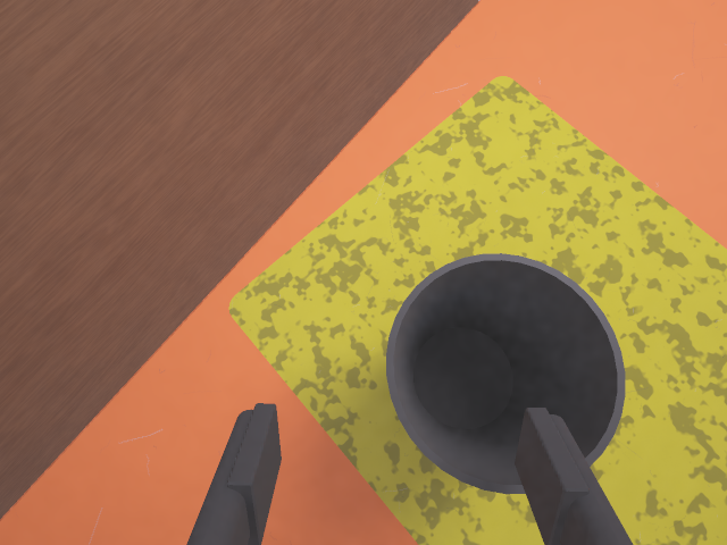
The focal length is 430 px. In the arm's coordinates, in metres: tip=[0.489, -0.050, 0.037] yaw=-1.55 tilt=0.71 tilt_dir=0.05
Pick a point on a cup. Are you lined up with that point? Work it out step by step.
Cup: at (501, 365)
Going straight down, the gripper lands at: (391, 419)
Offset right in the picture: about 0.065 m
Offset up in the picture: about 0.032 m
Picture right, in the arm's axes = (cos(yaw), sin(yaw)) = (cos(-1.55), sin(-1.55)) = (0.021, -1.000)
Picture up, in the arm's axes = (-sin(yaw), cos(yaw)) = (1.000, 0.021)
Move = offset right * picture right + offset up * picture up = 0.065 * (0.021, -1.000) + 0.032 * (1.000, 0.021) = (0.033, -0.064) m
Target = tip + move = (0.489, -0.050) + (0.033, -0.064) = (0.522, -0.114) m
Length of the move = sqrt(0.033^2 + (-0.064)^2) = 0.072 m
Lined up (within 0.02 m)? 0.072 >= 0.02, so no
